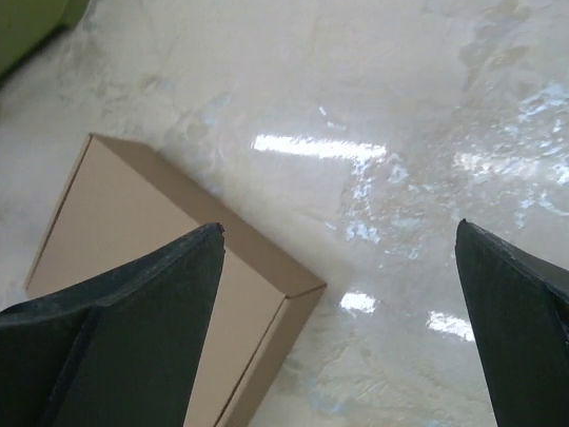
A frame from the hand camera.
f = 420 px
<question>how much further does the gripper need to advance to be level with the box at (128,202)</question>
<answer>13.5 cm</answer>
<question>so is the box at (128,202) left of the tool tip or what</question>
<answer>yes</answer>
